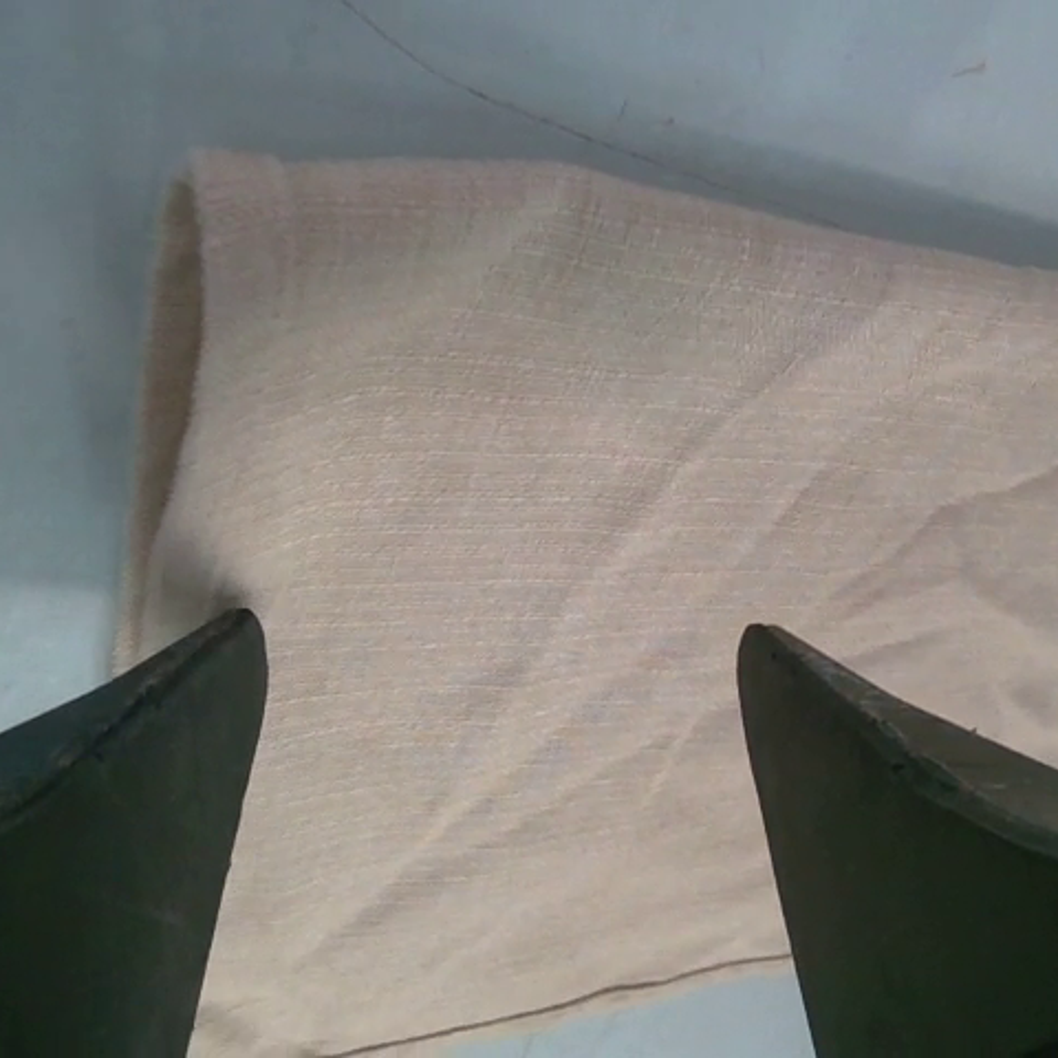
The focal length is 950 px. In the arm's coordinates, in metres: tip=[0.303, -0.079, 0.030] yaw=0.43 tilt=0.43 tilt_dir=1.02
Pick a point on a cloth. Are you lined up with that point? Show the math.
Cloth: at (600, 417)
Spot straight below the gripper: (451, 564)
Gap right in the image ≈ 0.026 m
Gap up in the image ≈ 0.024 m
Image right, in the arm's axes = (cos(yaw), sin(yaw)) = (cos(0.43), sin(0.43)) = (0.909, 0.417)
Image up, in the arm's axes = (-sin(yaw), cos(yaw)) = (-0.417, 0.909)
Move = gap right × image right + gap up × image up = 0.026 × (0.909, 0.417) + 0.024 × (-0.417, 0.909) = (0.014, 0.033) m
New position = tip + move = (0.303, -0.079) + (0.014, 0.033) = (0.317, -0.046) m
Distance to move = √(0.014² + 0.033²) = 0.036 m
Lined up (within 0.02 m)? 0.036 ≥ 0.02, so no
